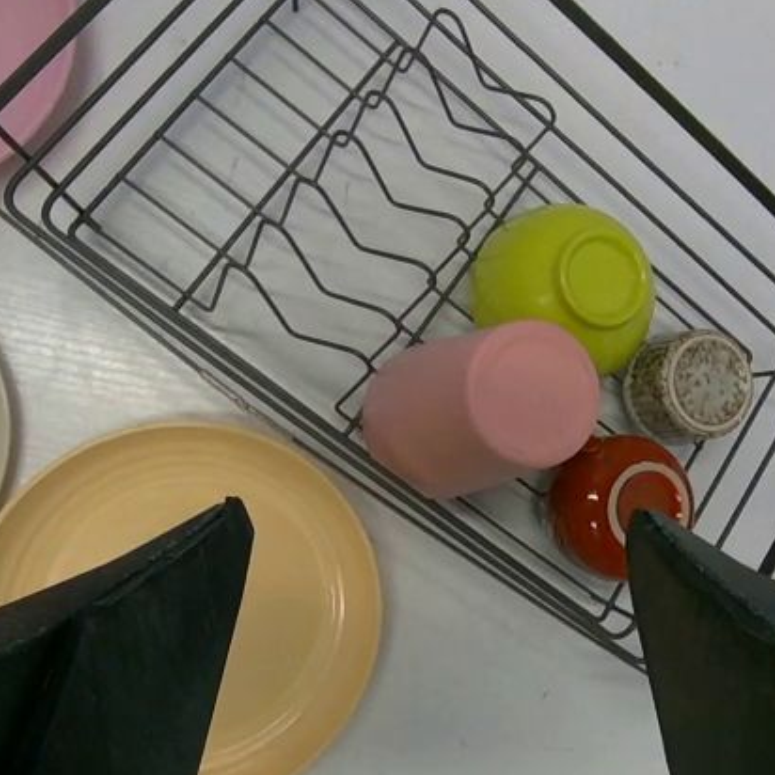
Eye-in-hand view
(1) How far do the fingertips need to slide left or right to match up with the red mug? Measure in inches. No need to be exact.
Solution: About 3 inches right.
(2) gripper to the lime-green bowl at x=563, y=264: go left or go right?
Solution: Pretty sure it's right.
(3) Going 7 inches along the direction the fingers point: short of the rack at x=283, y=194 still?
Solution: Yes
